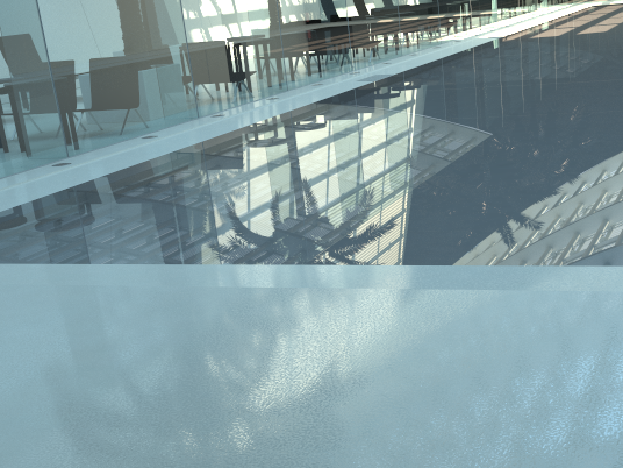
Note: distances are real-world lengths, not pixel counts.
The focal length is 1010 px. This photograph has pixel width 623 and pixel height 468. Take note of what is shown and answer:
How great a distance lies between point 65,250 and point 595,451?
474cm

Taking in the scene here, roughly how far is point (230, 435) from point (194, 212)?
14.5 feet

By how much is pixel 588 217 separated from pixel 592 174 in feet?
4.69

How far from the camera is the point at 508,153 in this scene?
9032mm

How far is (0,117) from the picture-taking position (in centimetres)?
1036

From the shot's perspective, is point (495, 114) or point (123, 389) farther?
point (495, 114)

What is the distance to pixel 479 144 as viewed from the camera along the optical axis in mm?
9632

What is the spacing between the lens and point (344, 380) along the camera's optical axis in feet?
13.1

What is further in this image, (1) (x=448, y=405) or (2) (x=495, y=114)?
(2) (x=495, y=114)

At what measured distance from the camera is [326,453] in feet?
11.0

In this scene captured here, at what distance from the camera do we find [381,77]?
1753 centimetres

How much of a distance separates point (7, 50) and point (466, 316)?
7240 mm

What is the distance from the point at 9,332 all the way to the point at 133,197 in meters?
3.72

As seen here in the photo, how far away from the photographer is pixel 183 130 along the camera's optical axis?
12679 mm

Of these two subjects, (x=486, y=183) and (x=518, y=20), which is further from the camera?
(x=518, y=20)

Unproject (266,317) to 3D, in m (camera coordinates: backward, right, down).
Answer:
(-4.94, -0.22, 0.41)

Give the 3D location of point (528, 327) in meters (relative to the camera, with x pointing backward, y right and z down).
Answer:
(-4.36, 0.95, 0.41)

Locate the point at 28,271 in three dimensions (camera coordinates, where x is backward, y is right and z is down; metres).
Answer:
(-6.55, -1.76, 0.25)

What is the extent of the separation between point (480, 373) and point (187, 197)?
16.4 feet

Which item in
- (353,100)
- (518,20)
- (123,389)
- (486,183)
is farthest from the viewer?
(518,20)

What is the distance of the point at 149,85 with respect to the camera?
12761mm

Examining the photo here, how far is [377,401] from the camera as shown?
3756mm

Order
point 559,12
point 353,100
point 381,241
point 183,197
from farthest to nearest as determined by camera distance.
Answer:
1. point 559,12
2. point 353,100
3. point 183,197
4. point 381,241
